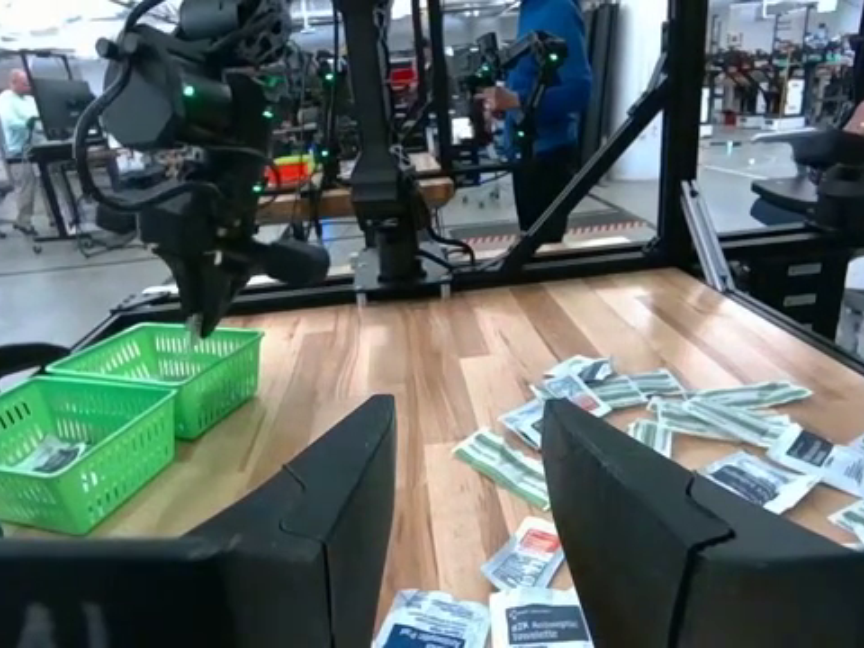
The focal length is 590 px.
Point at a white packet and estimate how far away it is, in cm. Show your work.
Pixel: (524, 564)
Endpoints: (507, 540), (551, 579)
Span in pixels = √((551 - 507)² + (579 - 540)²) = 59 px
True span ≈ 3.3 cm
Distance from the camera = focal length · true span / span in pixels = 590 · 3.3 / 59 = 33.0 cm
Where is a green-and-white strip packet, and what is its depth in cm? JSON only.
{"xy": [501, 461], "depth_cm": 41.0}
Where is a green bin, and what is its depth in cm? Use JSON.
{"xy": [148, 357], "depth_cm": 58.5}
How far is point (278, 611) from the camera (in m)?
0.04
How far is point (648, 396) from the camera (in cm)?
46.9
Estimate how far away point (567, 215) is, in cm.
75.7
